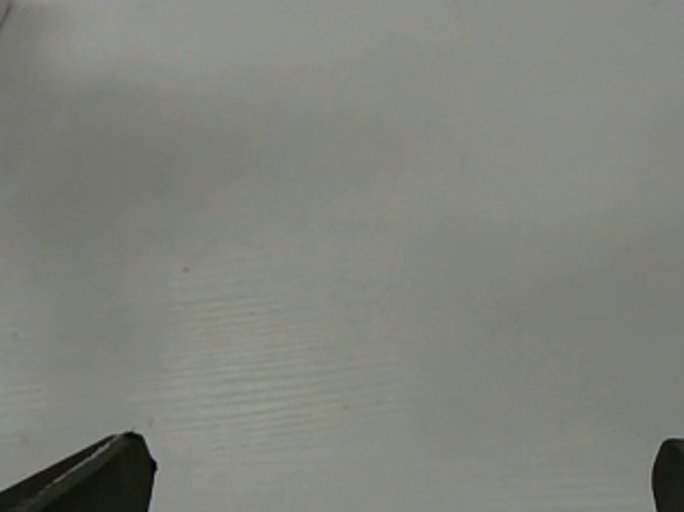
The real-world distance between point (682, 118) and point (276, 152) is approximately 18.0 cm.
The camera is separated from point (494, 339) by 34.5 cm.
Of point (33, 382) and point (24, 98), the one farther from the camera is point (24, 98).
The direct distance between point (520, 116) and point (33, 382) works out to 23.9 cm.
